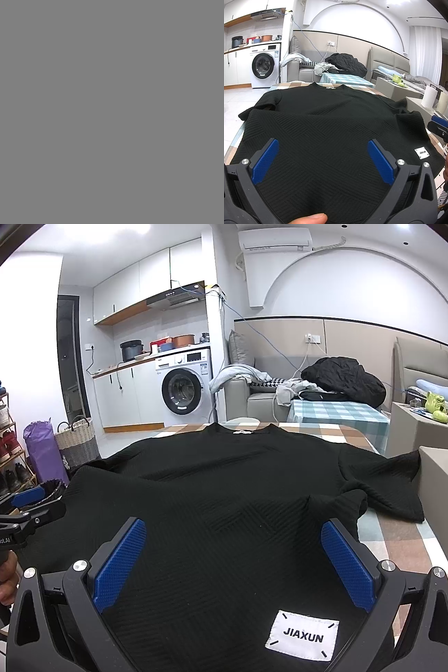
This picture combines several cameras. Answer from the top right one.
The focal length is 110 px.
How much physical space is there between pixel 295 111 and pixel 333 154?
0.711 ft

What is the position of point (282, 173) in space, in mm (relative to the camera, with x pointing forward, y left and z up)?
(151, 93, -114)

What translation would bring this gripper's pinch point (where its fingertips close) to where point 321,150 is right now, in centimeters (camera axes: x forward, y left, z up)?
(9.4, 1.3, -5.4)

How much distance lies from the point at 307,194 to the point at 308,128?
0.565ft

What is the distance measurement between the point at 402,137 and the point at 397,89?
99.9 centimetres

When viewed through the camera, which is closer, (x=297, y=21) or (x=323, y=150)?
(x=323, y=150)

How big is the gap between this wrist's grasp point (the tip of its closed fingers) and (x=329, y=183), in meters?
0.100

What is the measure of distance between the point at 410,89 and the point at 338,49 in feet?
7.352

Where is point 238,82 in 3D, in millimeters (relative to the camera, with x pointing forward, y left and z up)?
(1850, 2569, 779)

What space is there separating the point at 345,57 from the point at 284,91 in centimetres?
212.4

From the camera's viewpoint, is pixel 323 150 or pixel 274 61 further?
pixel 274 61

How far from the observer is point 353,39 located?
256.0 centimetres

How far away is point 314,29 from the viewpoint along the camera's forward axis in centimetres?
216.9

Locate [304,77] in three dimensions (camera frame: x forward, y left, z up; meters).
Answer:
(1.989, 0.628, 0.701)

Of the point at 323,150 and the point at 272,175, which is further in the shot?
the point at 323,150

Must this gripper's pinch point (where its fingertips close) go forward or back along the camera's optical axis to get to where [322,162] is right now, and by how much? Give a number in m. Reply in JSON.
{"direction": "forward", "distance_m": 0.066}

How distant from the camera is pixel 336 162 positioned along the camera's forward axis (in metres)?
0.203

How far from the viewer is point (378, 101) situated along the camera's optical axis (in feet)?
2.010

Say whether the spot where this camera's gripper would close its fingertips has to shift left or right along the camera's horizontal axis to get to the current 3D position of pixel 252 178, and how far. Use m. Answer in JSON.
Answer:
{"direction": "left", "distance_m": 0.043}

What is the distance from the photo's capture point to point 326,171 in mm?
180

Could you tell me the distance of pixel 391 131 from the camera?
33.5 cm

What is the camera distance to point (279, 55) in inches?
74.42

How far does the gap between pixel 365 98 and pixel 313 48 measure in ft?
8.187

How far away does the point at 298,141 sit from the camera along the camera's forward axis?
0.229 meters

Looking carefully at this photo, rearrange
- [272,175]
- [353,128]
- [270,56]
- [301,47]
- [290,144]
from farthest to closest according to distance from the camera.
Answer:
1. [301,47]
2. [270,56]
3. [353,128]
4. [290,144]
5. [272,175]

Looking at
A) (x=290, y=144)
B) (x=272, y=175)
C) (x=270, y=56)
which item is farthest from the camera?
(x=270, y=56)

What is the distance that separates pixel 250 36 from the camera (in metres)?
1.608
